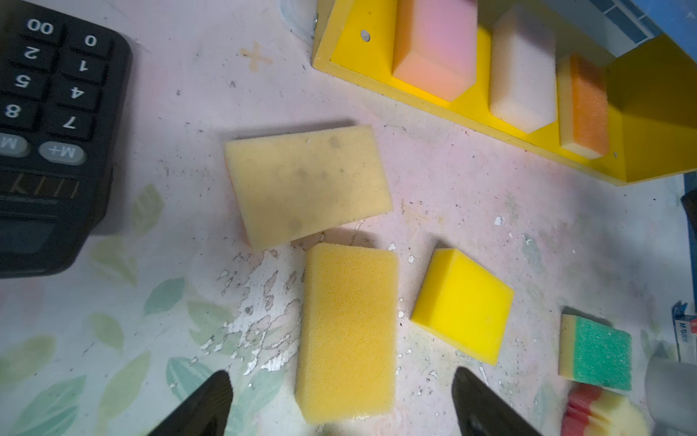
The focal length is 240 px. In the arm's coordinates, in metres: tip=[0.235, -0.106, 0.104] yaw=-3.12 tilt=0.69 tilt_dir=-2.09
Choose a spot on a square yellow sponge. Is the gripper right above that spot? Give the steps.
Square yellow sponge: at (465, 305)
Where the gripper would land: (285, 326)
Error right in the image: about 0.153 m
Error up in the image: about 0.008 m
Image right, in the arm's axes = (cos(yaw), sin(yaw)) = (cos(-3.12), sin(-3.12)) = (-1.000, -0.022)
Image up, in the arm's axes = (-sin(yaw), cos(yaw)) = (0.022, -1.000)
Move = error right * image right + error up * image up = 0.153 * (-1.000, -0.022) + 0.008 * (0.022, -1.000) = (-0.153, -0.011) m
Target = tip + move = (0.235, -0.106) + (-0.153, -0.011) = (0.082, -0.117) m
Distance to move = sqrt((-0.153)^2 + (-0.011)^2) = 0.153 m
Lined up (within 0.02 m)? 0.153 >= 0.02, so no
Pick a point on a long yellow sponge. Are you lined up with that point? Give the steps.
Long yellow sponge: at (349, 328)
Where the gripper would land: (285, 326)
Error right in the image: about 0.039 m
Error up in the image: about 0.000 m
Image right, in the arm's axes = (cos(yaw), sin(yaw)) = (cos(-3.12), sin(-3.12)) = (-1.000, -0.022)
Image up, in the arm's axes = (-sin(yaw), cos(yaw)) = (0.022, -1.000)
Move = error right * image right + error up * image up = 0.039 * (-1.000, -0.022) + 0.000 * (0.022, -1.000) = (-0.039, -0.001) m
Target = tip + move = (0.235, -0.106) + (-0.039, -0.001) = (0.196, -0.107) m
Distance to move = sqrt((-0.039)^2 + (-0.001)^2) = 0.039 m
Lined up (within 0.02 m)? 0.039 >= 0.02, so no
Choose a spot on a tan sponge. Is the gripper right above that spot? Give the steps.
Tan sponge: at (307, 184)
Where the gripper would land: (285, 326)
Error right in the image: about 0.009 m
Error up in the image: about 0.095 m
Image right, in the arm's axes = (cos(yaw), sin(yaw)) = (cos(-3.12), sin(-3.12)) = (-1.000, -0.022)
Image up, in the arm's axes = (-sin(yaw), cos(yaw)) = (0.022, -1.000)
Move = error right * image right + error up * image up = 0.009 * (-1.000, -0.022) + 0.095 * (0.022, -1.000) = (-0.007, -0.095) m
Target = tip + move = (0.235, -0.106) + (-0.007, -0.095) = (0.228, -0.201) m
Distance to move = sqrt((-0.007)^2 + (-0.095)^2) = 0.095 m
Lined up (within 0.02 m)? 0.095 >= 0.02, so no
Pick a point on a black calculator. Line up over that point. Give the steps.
Black calculator: at (53, 113)
Where the gripper would land: (285, 326)
Error right in the image: about -0.127 m
Error up in the image: about 0.117 m
Image right, in the arm's axes = (cos(yaw), sin(yaw)) = (cos(-3.12), sin(-3.12)) = (-1.000, -0.022)
Image up, in the arm's axes = (-sin(yaw), cos(yaw)) = (0.022, -1.000)
Move = error right * image right + error up * image up = -0.127 * (-1.000, -0.022) + 0.117 * (0.022, -1.000) = (0.130, -0.114) m
Target = tip + move = (0.235, -0.106) + (0.130, -0.114) = (0.365, -0.220) m
Distance to move = sqrt(0.130^2 + (-0.114)^2) = 0.173 m
Already lined up (within 0.02 m)? 0.173 >= 0.02, so no
